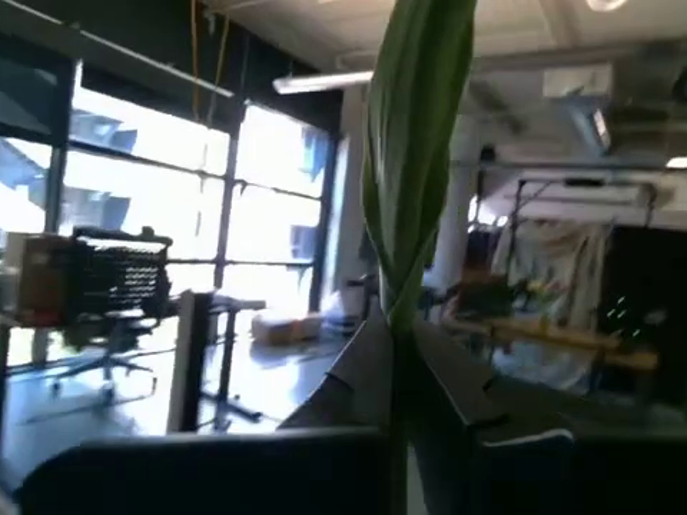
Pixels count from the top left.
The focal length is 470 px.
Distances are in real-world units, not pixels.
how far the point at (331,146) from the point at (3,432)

Just about 420.8 centimeters.

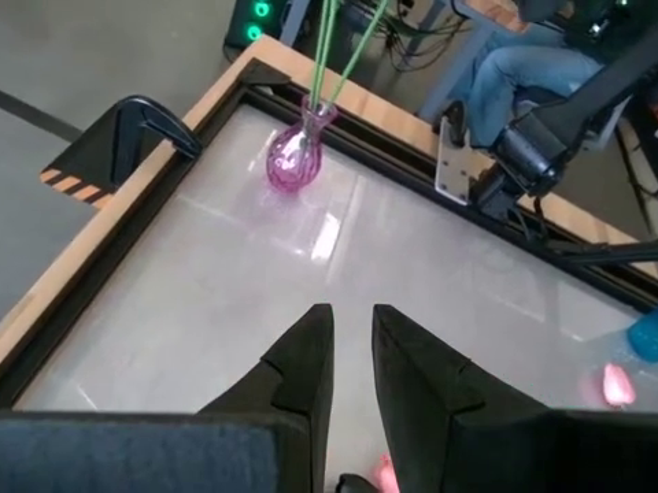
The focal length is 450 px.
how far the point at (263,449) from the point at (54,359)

Just about 35.2 centimeters.

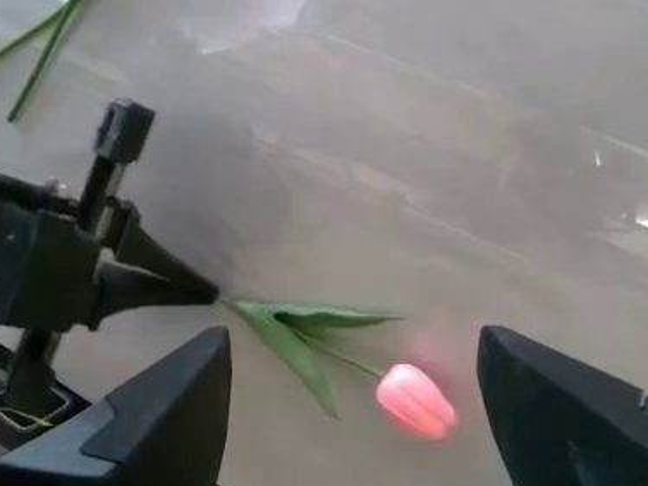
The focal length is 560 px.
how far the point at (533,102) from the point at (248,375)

Just about 23.9 centimeters.

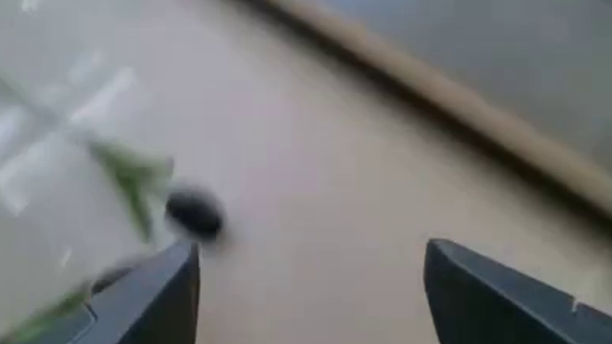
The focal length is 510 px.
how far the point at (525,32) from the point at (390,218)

Just about 140.9 centimeters.

